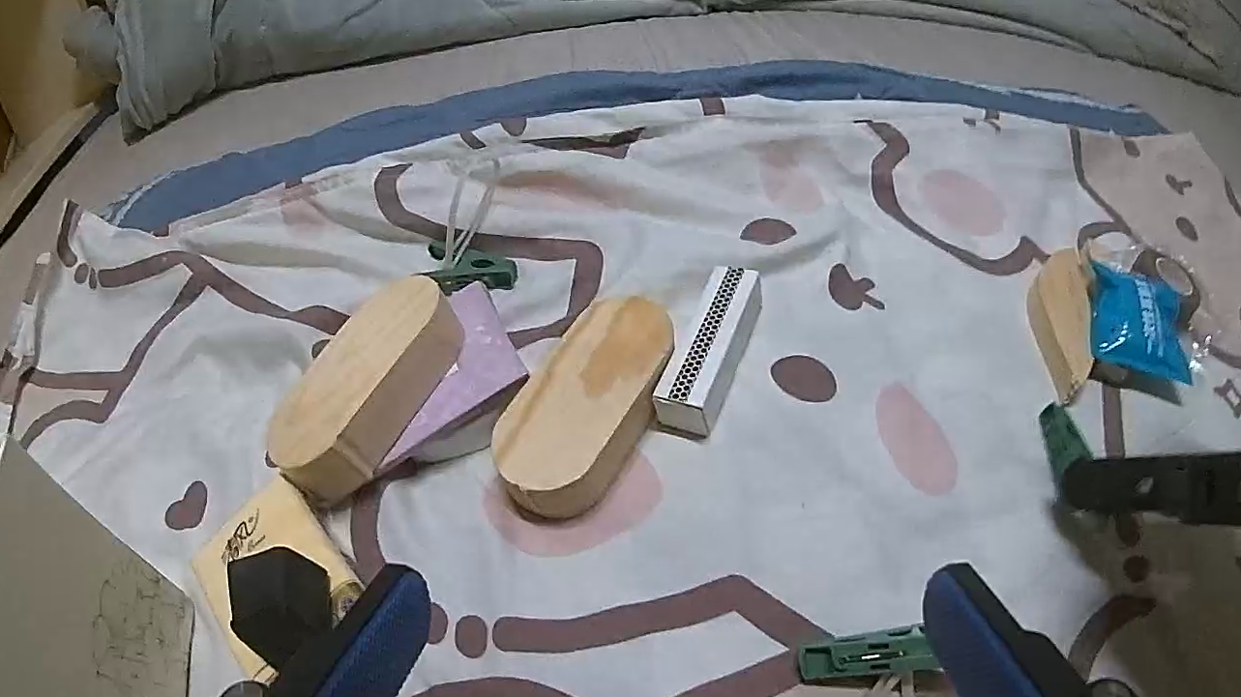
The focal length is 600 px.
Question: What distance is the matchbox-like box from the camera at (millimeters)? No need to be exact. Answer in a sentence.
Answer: The depth is 209 millimetres.

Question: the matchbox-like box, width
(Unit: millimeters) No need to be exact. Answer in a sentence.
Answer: It's about 24 millimetres across.

